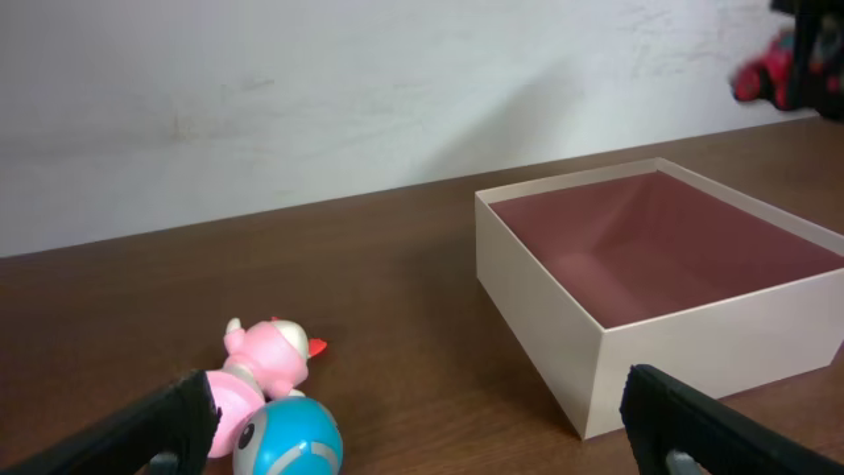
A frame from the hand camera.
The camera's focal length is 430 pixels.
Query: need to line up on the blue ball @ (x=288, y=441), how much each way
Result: Left: 0.069 m, then down: 0.120 m.
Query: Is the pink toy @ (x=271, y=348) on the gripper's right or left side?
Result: Left.
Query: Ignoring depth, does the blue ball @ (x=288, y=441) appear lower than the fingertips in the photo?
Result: Yes.
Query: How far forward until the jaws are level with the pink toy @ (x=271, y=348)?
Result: About 0.168 m.
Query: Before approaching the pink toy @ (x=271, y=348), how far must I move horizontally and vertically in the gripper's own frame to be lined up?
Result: Left: 0.108 m, then down: 0.133 m.
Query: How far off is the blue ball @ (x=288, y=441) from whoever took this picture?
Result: About 0.221 m.
